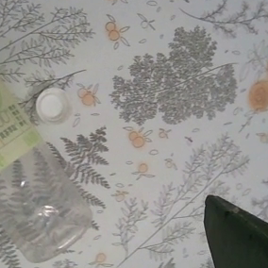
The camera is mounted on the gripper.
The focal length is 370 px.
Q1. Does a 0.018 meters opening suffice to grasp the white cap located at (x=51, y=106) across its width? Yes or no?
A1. no

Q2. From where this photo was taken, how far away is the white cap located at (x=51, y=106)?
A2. I'd say 12.1 inches.

